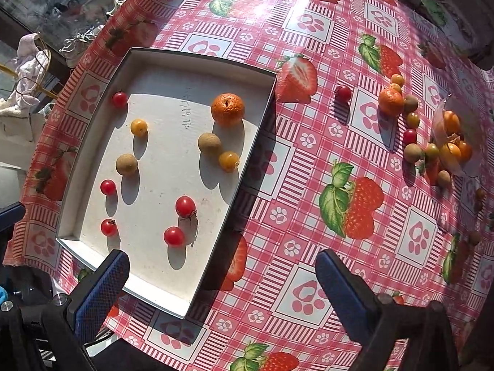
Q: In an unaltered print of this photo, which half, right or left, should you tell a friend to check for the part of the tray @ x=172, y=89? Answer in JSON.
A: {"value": "left"}
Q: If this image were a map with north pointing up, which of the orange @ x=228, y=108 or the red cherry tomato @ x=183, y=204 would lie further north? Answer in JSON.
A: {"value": "the orange"}
